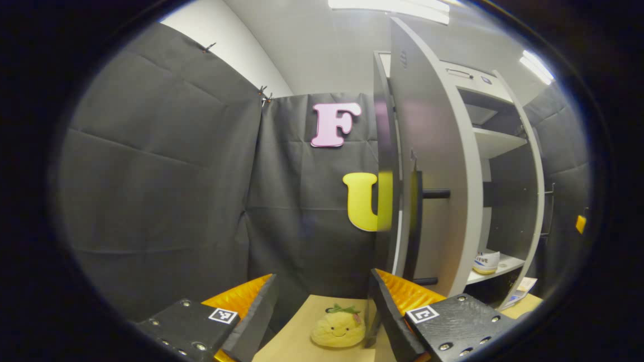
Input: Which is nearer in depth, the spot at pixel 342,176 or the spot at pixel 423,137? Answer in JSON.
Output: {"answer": "spot at pixel 423,137"}
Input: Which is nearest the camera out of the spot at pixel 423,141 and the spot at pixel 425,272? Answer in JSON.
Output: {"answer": "spot at pixel 425,272"}
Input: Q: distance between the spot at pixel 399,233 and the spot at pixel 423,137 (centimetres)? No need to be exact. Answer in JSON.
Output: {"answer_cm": 24}
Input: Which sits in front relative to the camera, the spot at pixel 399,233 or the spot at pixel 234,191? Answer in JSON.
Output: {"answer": "spot at pixel 399,233"}
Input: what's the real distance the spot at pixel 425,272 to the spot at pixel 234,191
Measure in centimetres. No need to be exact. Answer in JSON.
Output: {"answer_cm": 93}
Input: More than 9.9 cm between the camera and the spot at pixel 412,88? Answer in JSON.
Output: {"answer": true}
